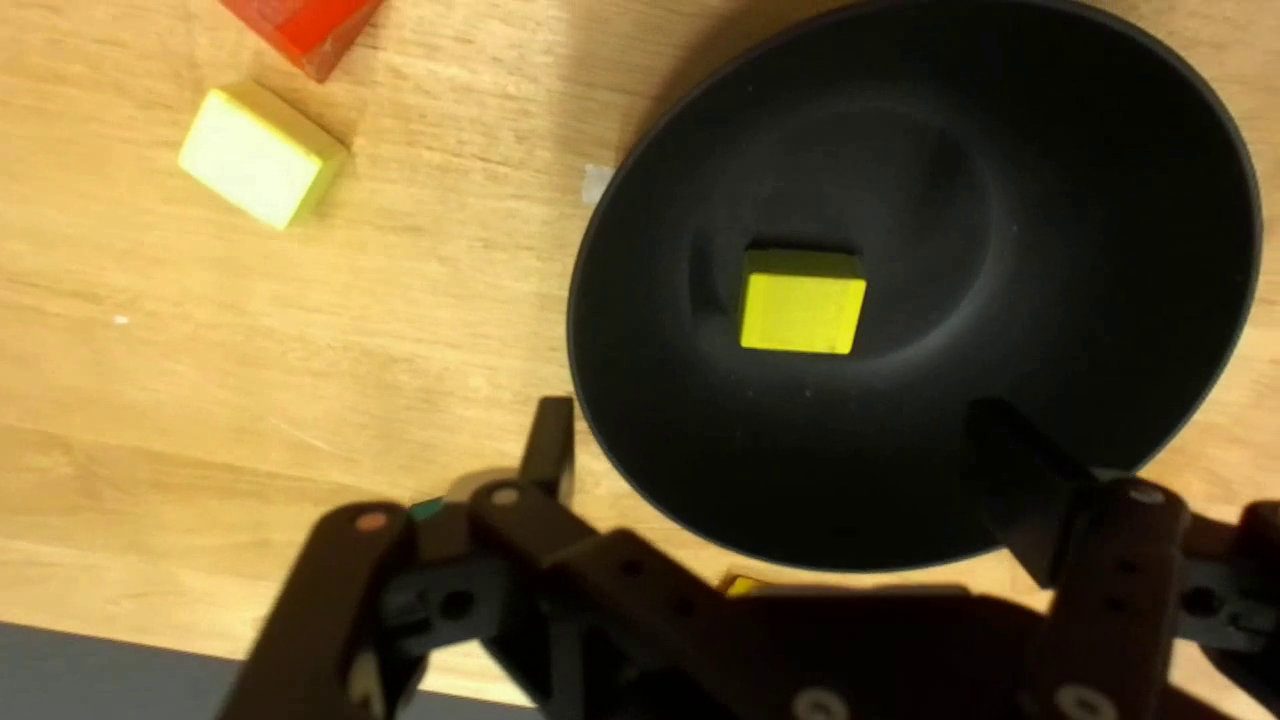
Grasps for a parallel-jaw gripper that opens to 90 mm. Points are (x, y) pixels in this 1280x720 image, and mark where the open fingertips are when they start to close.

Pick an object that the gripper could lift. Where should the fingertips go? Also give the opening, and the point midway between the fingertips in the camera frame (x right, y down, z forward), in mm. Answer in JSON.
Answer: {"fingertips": [[770, 369], [780, 190]], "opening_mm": 65, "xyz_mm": [44, -26, 242]}

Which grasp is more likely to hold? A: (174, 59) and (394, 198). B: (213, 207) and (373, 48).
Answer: A

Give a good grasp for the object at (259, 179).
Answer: [[179, 104], [385, 163]]

